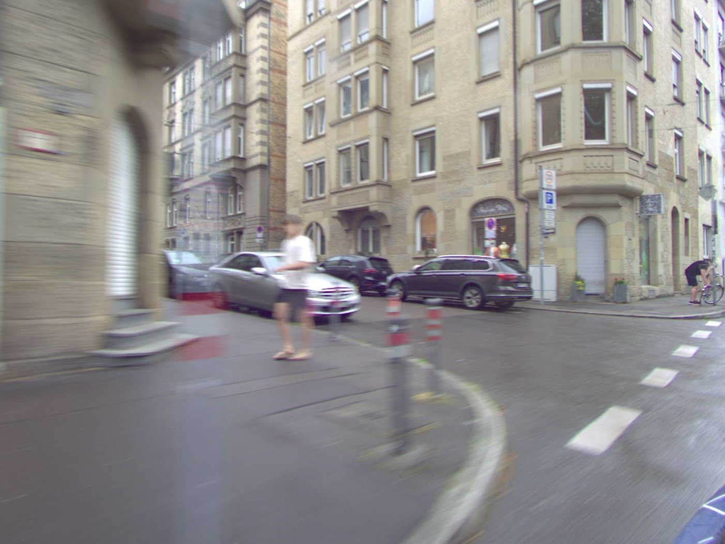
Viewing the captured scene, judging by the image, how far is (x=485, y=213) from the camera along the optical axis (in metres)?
20.4

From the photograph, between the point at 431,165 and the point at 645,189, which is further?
the point at 431,165

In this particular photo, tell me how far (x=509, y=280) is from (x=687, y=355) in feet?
20.1

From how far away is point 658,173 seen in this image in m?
20.4

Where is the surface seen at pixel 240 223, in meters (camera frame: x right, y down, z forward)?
(-8.15, -3.08, 33.42)

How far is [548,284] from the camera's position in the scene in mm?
17929

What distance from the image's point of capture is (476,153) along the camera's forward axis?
2034 centimetres

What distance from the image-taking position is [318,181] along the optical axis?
27.7 meters

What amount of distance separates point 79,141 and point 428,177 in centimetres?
1791

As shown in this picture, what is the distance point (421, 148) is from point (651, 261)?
10077 millimetres

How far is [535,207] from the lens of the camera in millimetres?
18678

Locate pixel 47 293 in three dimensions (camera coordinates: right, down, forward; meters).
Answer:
(-3.27, 0.22, 5.02)

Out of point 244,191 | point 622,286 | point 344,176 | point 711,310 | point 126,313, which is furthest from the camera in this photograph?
point 244,191

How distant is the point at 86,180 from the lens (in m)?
5.32

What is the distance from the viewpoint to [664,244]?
68.5ft

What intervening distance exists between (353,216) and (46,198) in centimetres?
2064

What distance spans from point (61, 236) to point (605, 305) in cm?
1460

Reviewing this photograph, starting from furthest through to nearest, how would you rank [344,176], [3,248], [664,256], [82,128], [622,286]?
[344,176] > [664,256] > [622,286] > [82,128] > [3,248]

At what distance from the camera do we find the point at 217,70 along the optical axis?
211cm

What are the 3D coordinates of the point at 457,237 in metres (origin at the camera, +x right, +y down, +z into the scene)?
(3.76, -1.35, 20.98)

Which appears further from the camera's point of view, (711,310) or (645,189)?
(645,189)

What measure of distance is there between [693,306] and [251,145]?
25335 millimetres
